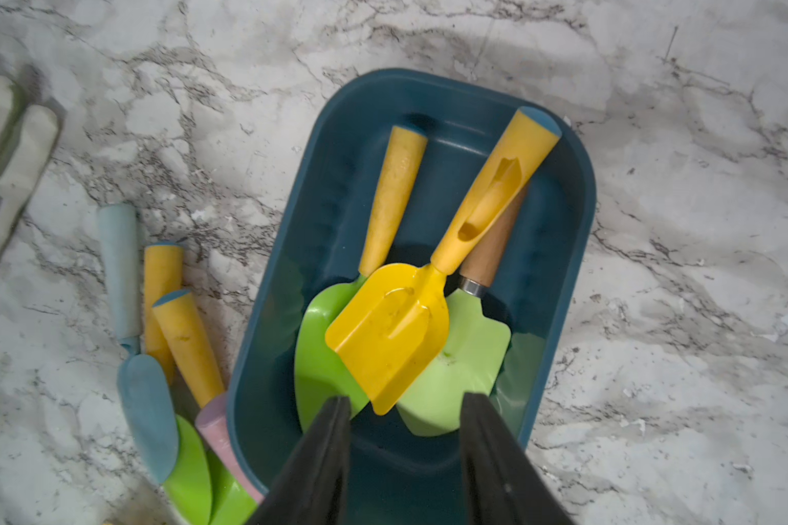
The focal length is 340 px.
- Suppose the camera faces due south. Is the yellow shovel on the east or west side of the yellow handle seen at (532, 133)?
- east
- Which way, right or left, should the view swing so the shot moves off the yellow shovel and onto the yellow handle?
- right
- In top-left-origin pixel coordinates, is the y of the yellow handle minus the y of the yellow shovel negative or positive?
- negative
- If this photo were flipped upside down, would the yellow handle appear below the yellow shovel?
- yes
